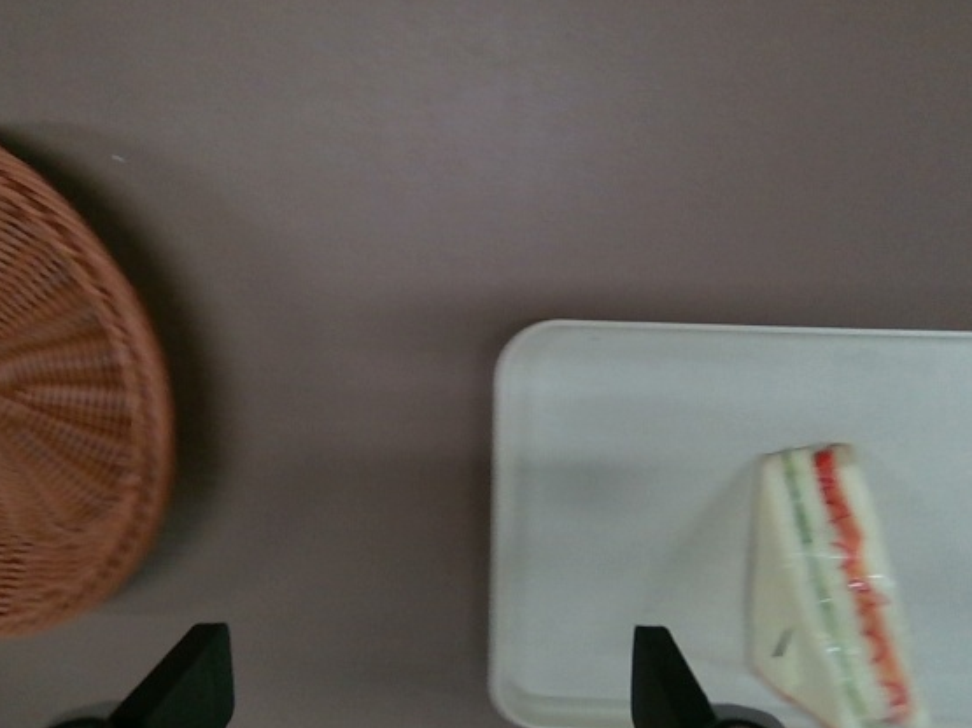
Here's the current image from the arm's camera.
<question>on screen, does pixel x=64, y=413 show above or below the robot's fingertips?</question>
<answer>Above.</answer>
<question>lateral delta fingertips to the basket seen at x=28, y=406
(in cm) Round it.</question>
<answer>Left by 25 centimetres.</answer>
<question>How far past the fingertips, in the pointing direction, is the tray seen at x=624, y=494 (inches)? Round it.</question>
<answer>About 9 inches.</answer>
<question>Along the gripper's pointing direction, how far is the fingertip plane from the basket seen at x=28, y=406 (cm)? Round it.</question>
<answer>About 23 centimetres.</answer>
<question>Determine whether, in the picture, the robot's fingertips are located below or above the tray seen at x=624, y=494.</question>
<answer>Below.</answer>
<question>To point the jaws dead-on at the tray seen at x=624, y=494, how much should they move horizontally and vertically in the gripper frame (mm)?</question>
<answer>Right by 92 millimetres, down by 32 millimetres.</answer>
